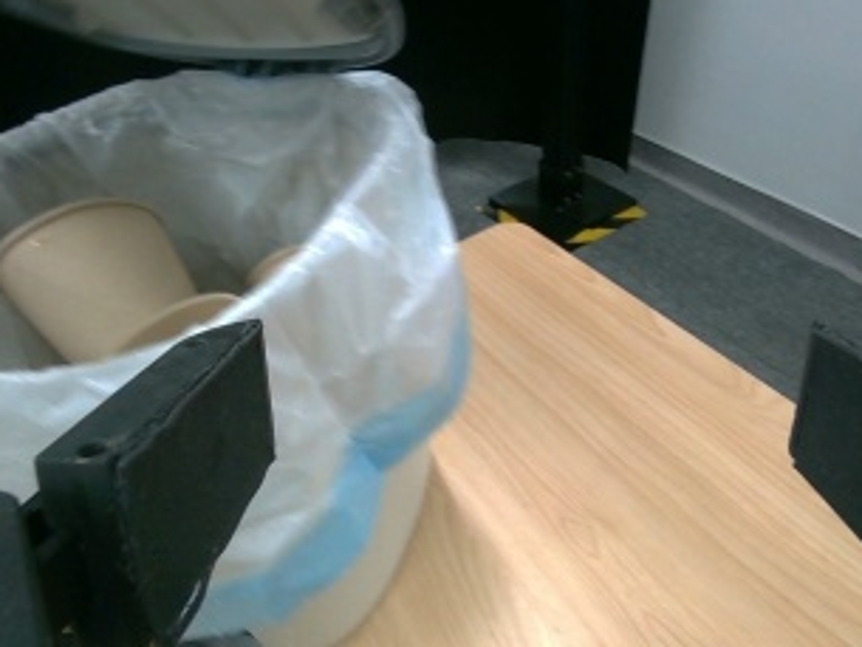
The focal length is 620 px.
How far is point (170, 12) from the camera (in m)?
0.28
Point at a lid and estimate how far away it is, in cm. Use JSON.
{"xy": [187, 15], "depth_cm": 28.3}
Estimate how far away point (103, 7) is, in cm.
28.5
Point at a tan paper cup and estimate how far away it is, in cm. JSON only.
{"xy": [86, 269], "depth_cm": 25.8}
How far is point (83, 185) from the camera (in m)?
0.30
